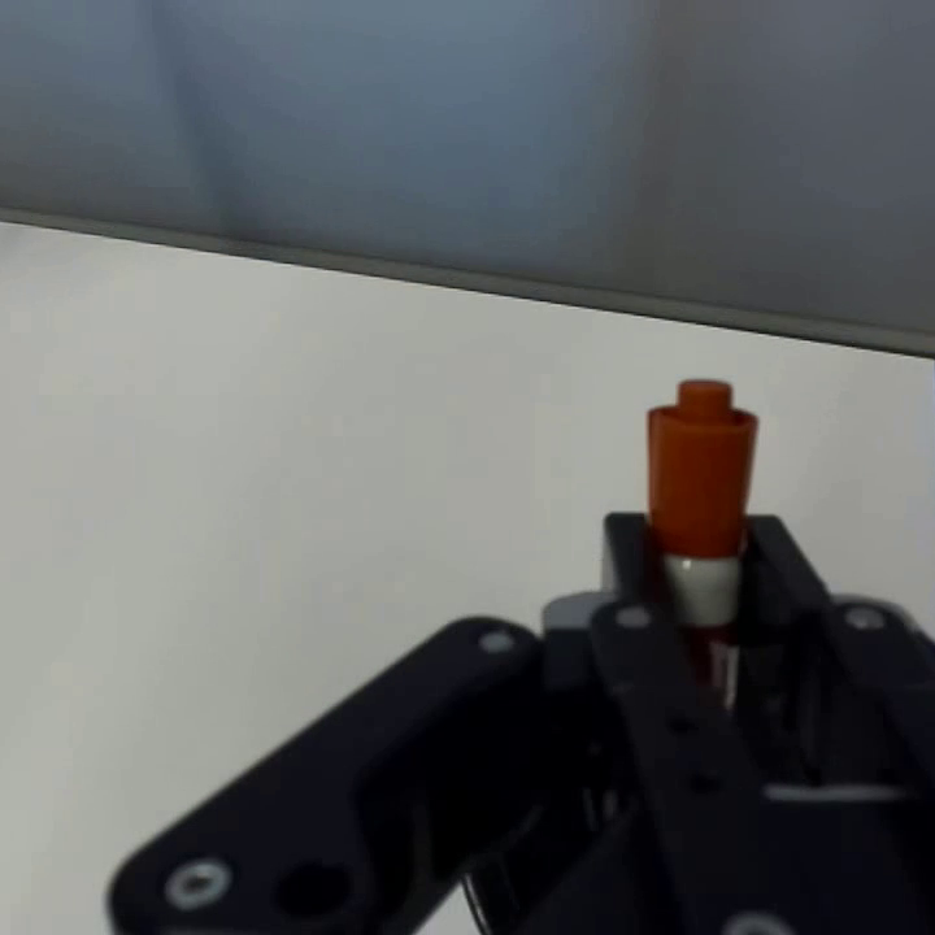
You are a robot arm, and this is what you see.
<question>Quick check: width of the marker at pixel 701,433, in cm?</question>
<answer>Close to 1.5 centimetres.</answer>
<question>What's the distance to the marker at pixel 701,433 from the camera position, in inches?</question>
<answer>It's roughly 6.1 inches from the lens.</answer>
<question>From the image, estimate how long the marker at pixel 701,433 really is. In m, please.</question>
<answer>Roughly 0.043 metres.</answer>
